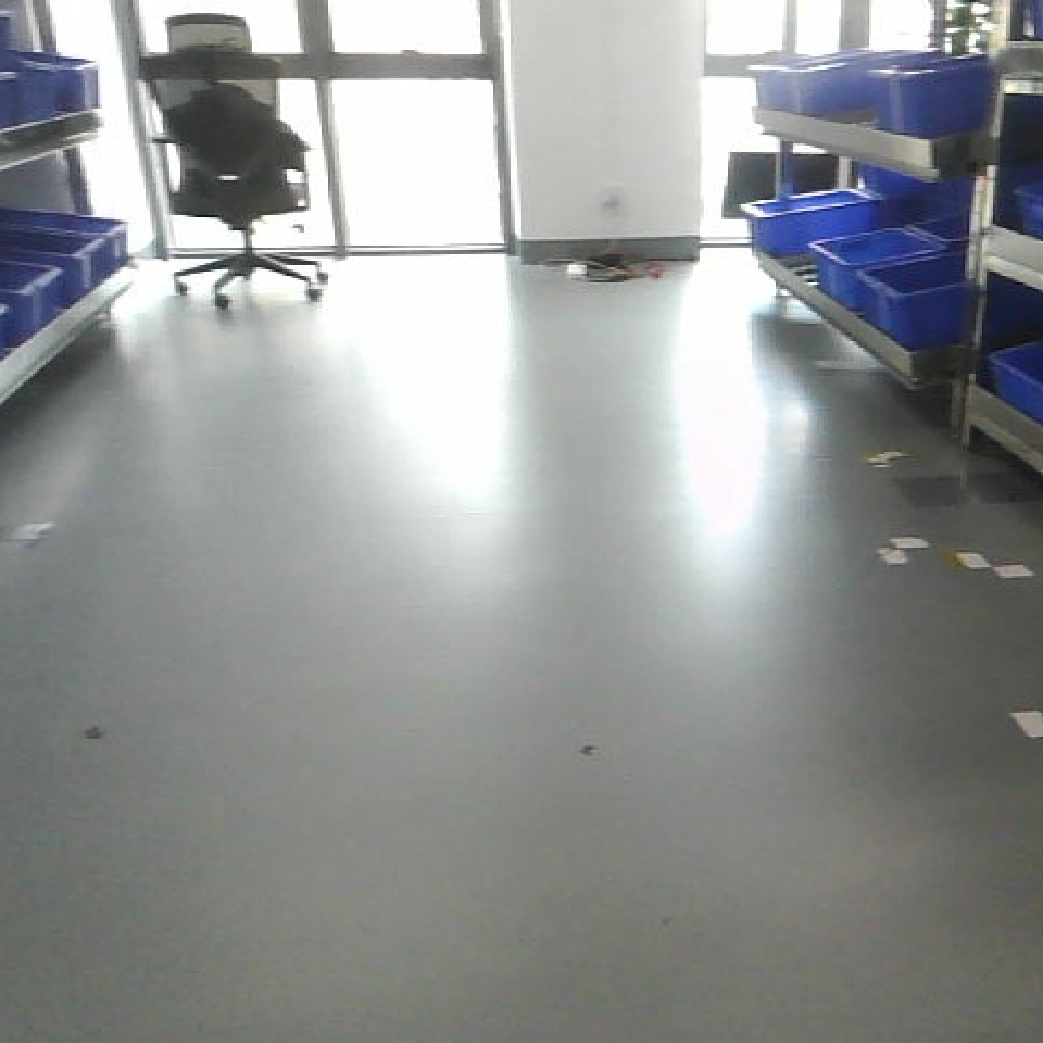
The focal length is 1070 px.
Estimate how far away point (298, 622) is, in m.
2.022
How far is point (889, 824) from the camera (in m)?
1.464
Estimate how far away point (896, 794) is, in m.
1.526
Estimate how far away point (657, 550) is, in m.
2.280
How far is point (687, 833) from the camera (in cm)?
144.8
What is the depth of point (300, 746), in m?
1.640
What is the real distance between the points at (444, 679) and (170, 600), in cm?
68.8
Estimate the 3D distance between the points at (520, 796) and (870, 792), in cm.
49.6
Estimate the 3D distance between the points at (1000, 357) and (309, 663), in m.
1.734
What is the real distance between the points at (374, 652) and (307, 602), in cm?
28.7
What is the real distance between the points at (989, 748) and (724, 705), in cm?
41.2
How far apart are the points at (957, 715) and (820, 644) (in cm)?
27.7
